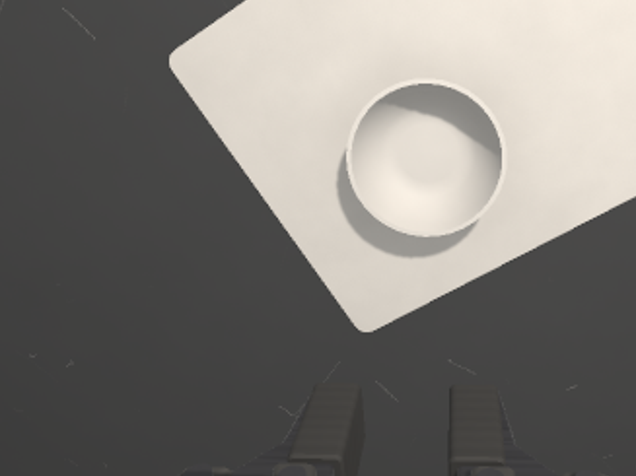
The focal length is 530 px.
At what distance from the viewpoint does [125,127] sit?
0.400 metres

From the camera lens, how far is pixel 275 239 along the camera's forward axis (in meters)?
0.405

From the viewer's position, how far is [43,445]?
1.732ft

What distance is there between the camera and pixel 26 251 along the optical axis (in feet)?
1.498

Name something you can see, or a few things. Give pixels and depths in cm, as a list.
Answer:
- bowl (426, 158): 35.1 cm

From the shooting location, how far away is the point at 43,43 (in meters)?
0.393

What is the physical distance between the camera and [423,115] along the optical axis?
0.342m
